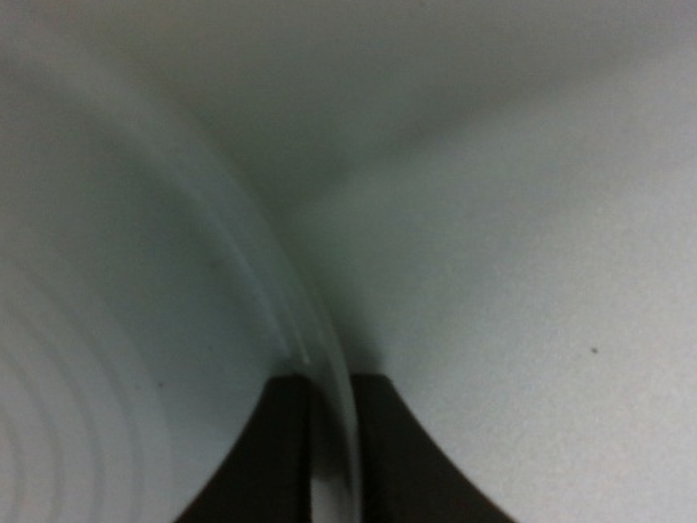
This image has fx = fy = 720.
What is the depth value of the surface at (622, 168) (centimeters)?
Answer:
about 10.7 cm
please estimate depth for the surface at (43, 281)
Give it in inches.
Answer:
about 4.5 in
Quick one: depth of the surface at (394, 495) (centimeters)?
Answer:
about 8.3 cm
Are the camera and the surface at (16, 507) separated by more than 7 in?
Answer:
no
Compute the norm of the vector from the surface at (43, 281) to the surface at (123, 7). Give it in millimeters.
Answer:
about 45 mm
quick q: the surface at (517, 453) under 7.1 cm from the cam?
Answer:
no
